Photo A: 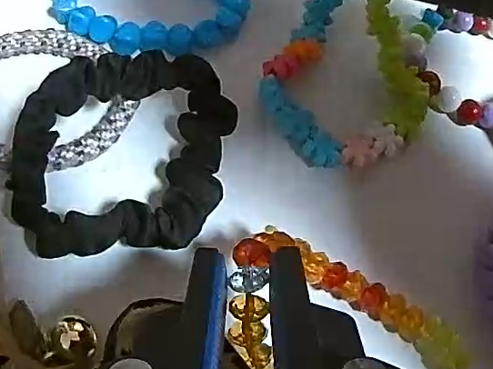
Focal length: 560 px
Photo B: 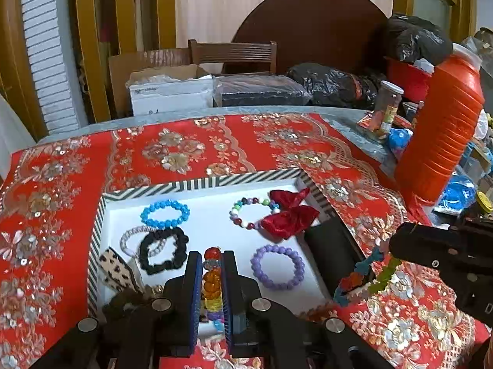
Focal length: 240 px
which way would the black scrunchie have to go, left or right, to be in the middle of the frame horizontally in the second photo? Right
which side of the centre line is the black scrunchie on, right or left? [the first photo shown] Left
